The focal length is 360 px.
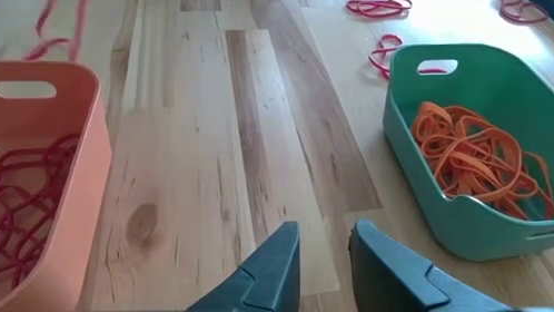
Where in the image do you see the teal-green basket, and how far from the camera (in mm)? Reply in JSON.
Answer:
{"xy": [512, 153], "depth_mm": 235}

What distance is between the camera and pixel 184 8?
15.71 inches

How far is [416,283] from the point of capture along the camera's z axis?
65 millimetres

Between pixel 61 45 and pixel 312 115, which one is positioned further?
pixel 61 45

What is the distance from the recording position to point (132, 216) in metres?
0.223

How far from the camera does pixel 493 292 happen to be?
200 mm

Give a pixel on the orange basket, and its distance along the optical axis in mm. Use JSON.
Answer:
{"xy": [9, 185], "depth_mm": 226}

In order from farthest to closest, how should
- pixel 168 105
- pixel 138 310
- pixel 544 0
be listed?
pixel 544 0 → pixel 168 105 → pixel 138 310

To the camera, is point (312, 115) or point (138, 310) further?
point (312, 115)

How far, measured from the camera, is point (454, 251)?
0.677 ft

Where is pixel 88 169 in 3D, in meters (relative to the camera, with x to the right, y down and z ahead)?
(-0.098, 0.007, 0.192)

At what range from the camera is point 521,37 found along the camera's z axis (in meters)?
0.408

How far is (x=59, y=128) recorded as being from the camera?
248mm

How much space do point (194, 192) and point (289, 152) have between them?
7.4 cm

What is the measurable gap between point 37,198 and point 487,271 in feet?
0.904

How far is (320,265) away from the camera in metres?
0.207

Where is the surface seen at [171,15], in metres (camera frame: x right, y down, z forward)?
(-0.108, -0.146, 0.388)

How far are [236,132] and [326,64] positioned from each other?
124 millimetres

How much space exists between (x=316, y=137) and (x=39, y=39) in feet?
0.885
